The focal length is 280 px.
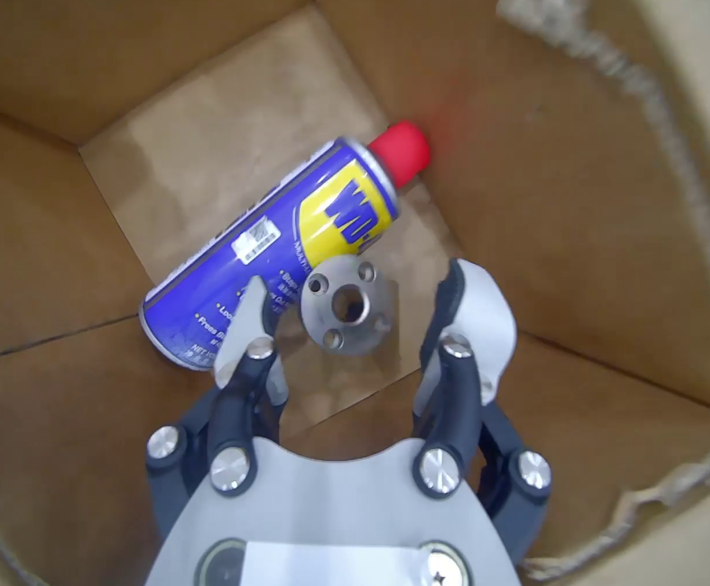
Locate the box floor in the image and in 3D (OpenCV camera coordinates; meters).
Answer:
(217, 152), at (-0.106, -0.107, 0.199)

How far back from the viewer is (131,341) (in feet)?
0.535

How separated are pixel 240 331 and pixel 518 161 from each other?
0.432 ft

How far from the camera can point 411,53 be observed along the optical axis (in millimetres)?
133

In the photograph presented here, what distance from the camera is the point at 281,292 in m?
0.157

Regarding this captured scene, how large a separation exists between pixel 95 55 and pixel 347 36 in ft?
0.529

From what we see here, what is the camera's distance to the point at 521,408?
0.448 ft

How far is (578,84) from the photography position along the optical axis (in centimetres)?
7.5

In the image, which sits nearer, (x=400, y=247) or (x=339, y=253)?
(x=339, y=253)

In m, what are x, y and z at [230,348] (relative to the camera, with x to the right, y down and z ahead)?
(-0.042, 0.018, 0.090)

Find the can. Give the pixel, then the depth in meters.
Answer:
(288,232), 0.145 meters

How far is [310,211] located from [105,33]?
0.522 ft

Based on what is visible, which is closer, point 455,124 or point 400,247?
point 455,124

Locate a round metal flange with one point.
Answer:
(346, 305)

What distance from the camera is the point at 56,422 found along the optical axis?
0.103 metres

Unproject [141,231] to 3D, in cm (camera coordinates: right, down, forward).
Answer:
(-16.7, -4.7, 20.2)

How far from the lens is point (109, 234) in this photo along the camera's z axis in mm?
187

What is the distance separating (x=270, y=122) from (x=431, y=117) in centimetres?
12.3

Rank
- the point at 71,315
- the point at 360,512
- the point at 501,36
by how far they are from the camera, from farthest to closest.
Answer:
the point at 71,315 → the point at 501,36 → the point at 360,512

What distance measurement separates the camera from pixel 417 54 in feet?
0.424
